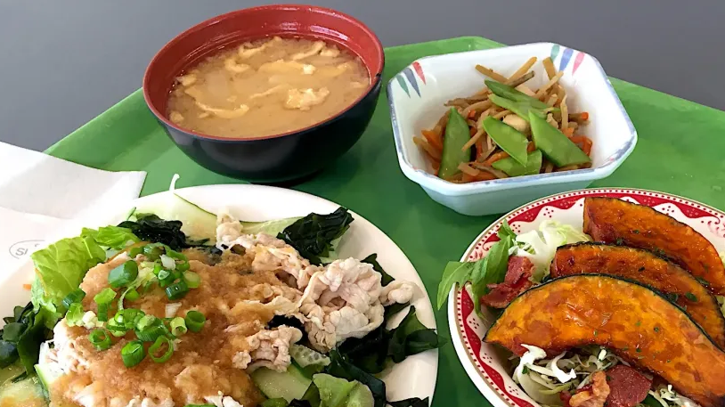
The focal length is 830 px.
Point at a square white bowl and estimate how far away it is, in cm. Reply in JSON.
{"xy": [465, 80], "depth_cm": 42.0}
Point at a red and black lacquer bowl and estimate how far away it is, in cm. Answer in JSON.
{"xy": [273, 147], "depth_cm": 37.3}
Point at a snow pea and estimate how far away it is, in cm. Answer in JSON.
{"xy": [516, 95], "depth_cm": 40.3}
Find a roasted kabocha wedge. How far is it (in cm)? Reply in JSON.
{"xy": [621, 332], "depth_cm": 29.5}
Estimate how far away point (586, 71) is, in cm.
40.3
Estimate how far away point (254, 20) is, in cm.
43.1
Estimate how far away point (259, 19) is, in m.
0.432
